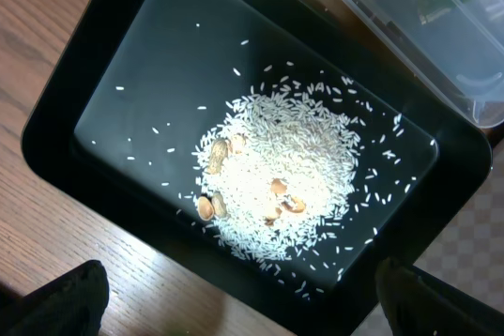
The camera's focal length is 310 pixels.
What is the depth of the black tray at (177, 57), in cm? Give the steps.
Actual span ≈ 27.2 cm
Edge pixels: (76, 30), (425, 248)
Span in pixels = √((425 − 76)² + (248 − 30)²) = 411 px
Depth = focal length × actual span ÷ span in pixels = 310 × 27.2 ÷ 411 = 20.5 cm
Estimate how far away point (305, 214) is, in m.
0.244
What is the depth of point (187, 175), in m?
0.243
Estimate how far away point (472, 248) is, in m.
0.247
